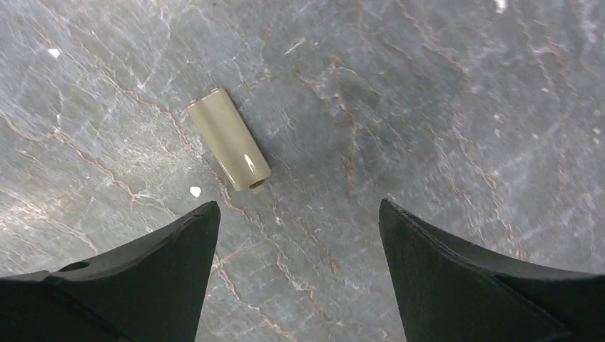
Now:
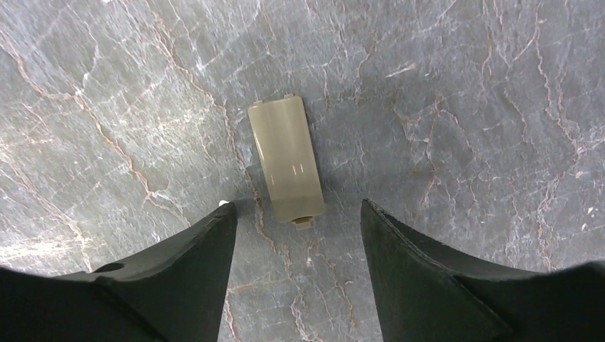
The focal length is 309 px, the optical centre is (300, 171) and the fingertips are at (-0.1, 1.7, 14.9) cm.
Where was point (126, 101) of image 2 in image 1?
[94, 127]
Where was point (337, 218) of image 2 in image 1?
[287, 178]
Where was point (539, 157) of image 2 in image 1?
[434, 84]
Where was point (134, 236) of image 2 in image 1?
[133, 234]
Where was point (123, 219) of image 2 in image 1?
[120, 222]
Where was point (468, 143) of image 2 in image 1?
[371, 88]
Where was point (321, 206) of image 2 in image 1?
[267, 169]
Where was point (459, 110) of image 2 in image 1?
[353, 64]
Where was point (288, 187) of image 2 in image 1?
[237, 162]
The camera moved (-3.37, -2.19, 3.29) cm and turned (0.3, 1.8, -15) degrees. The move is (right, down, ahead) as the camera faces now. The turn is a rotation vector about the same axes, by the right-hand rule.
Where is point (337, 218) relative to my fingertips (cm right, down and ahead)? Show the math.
Same point in image 1: (287, 178)
Lens distortion: small
Corrected for the turn = (287, 178) rotated by (-0.3, -1.8, 15) degrees = (276, 175)
Parallax in x = 276 - 337 = -61 px
Pixels from centre = 276 - 300 = -24 px
Depth = (focal length * move right - pixels from centre * move ahead) / parallax = (309 * (-3.37) - (-24) * 3.29) / (-61) = (-1041.33 - (-78.96)) / (-61) = -962.37 / (-61) = 15.8 cm
Right of the camera = (x - centre x) * depth / focal length = (337 - 300) * 15.8 / 309 = 1.9 cm
Down from the camera = (y - centre y) * depth / focal length = (218 - 171) * 15.8 / 309 = 2.4 cm
Offset = (right, down, depth) - fingertips = (1.9, 2.4, 15.8) - (-0.1, 1.7, 14.9) = (2.0, 0.7, 0.9) cm
Between the fingers? maybe
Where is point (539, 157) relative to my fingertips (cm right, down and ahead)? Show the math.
Same point in image 1: (434, 84)
Lens distortion: small
Corrected for the turn = (434, 84) rotated by (-0.3, -1.8, 15) degrees = (440, 123)
Parallax in x = 440 - 539 = -99 px
Pixels from centre = 440 - 300 = 140 px
Depth = (focal length * move right - pixels from centre * move ahead) / parallax = (309 * (-3.37) - 140 * 3.29) / (-99) = (-1041.33 - 460.6) / (-99) = -1501.93 / (-99) = 15.2 cm
Right of the camera = (x - centre x) * depth / focal length = (539 - 300) * 15.2 / 309 = 11.8 cm
Down from the camera = (y - centre y) * depth / focal length = (157 - 171) * 15.2 / 309 = -0.7 cm
Offset = (right, down, depth) - fingertips = (11.8, -0.7, 15.2) - (-0.1, 1.7, 14.9) = (11.9, -2.4, 0.3) cm
Between the fingers? no
